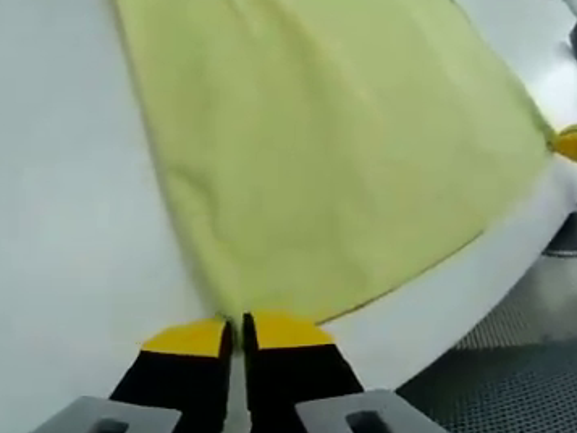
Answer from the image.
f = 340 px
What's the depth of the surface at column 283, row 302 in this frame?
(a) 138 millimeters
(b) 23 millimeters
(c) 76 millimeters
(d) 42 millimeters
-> (a)
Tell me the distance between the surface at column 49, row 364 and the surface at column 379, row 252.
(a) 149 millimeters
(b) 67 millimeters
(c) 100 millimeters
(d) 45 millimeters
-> (a)
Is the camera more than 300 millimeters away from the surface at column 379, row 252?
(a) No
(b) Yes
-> (a)
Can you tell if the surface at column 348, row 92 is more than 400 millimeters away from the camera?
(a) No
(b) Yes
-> (a)
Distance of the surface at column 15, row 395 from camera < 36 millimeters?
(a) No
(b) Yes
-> (a)
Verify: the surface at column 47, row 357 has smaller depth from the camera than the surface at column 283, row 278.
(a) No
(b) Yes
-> (b)
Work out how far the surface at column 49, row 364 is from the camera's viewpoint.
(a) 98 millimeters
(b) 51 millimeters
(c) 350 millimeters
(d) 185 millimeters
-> (a)
